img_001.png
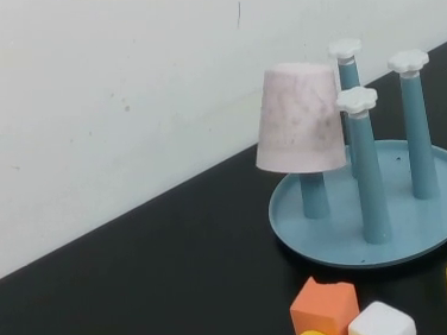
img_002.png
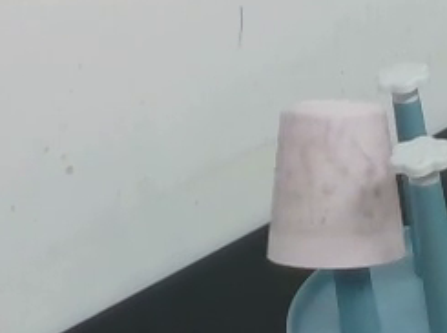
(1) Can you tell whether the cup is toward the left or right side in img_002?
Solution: right
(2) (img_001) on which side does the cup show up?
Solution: right
